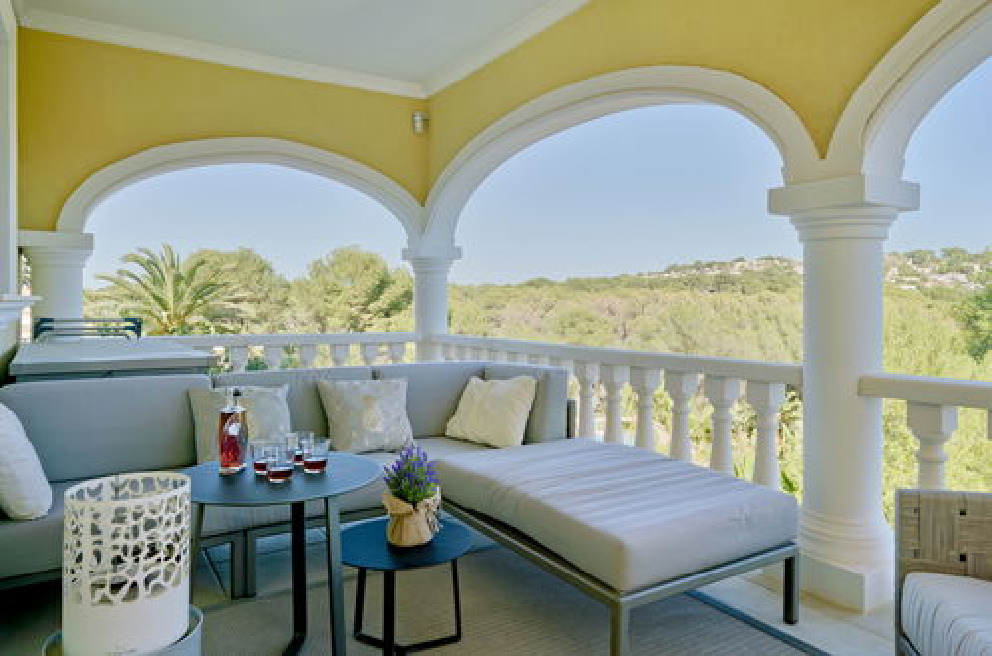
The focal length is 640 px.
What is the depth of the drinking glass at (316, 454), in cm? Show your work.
Opposite edges: (312, 435), (312, 474)
True size ≈ 13.1 cm
Size in pixels = 474 - 435 = 39 px
Distance from the camera = focal length * true size / size in pixels = 640 * 13.1 / 39 = 215.0 cm
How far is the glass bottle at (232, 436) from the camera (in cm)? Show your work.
Opposite edges: (232, 388), (232, 474)
True size ≈ 28.4 cm
Size in pixels = 474 - 388 = 86 px
Distance from the camera = focal length * true size / size in pixels = 640 * 28.4 / 86 = 211.3 cm
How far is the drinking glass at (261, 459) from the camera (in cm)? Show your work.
Opposite edges: (262, 440), (262, 477)
True size ≈ 11.8 cm
Size in pixels = 477 - 440 = 37 px
Distance from the camera = focal length * true size / size in pixels = 640 * 11.8 / 37 = 204.1 cm
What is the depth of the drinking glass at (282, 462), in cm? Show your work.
Opposite edges: (280, 442), (280, 483)
True size ≈ 13.3 cm
Size in pixels = 483 - 442 = 41 px
Distance from the camera = focal length * true size / size in pixels = 640 * 13.3 / 41 = 207.6 cm
